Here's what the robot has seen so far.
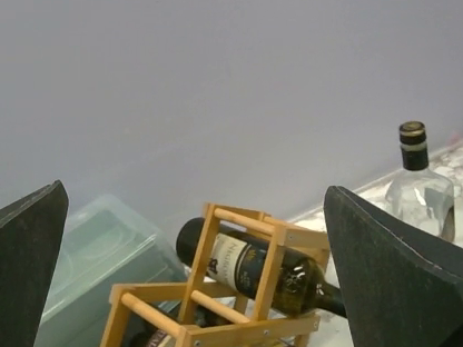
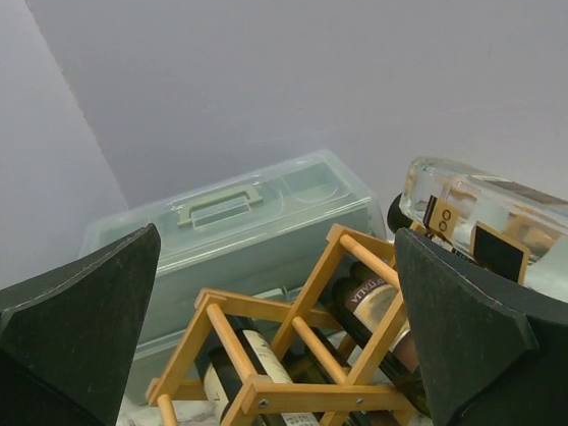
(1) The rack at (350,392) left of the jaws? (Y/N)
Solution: N
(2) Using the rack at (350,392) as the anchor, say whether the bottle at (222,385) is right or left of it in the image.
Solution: Left
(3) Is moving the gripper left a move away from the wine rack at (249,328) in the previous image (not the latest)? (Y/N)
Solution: Y
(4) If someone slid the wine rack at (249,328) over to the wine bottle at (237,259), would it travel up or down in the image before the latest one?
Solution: Up
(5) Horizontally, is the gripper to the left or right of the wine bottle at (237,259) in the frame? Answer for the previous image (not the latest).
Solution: Left
